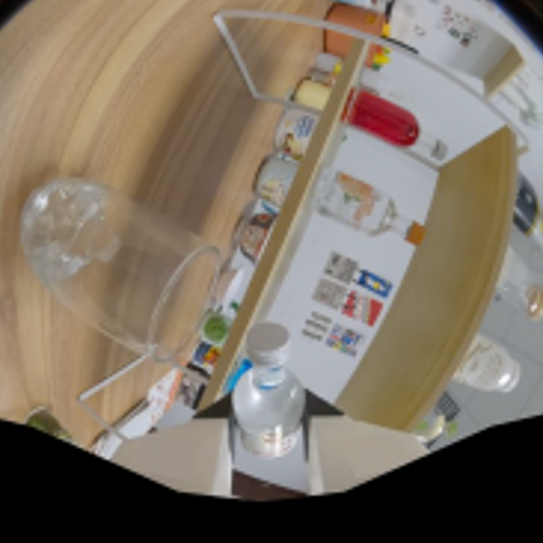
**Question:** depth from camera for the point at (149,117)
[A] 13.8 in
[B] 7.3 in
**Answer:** [B]

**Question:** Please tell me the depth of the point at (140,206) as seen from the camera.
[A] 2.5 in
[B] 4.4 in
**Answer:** [B]

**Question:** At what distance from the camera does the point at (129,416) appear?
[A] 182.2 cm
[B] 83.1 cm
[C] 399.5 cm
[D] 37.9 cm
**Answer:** [D]

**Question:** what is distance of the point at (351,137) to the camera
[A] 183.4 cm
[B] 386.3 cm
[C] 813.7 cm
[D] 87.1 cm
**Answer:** [A]

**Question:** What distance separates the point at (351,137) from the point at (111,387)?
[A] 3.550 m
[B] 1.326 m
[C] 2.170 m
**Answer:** [C]

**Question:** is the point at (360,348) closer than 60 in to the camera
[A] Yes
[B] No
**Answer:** [B]

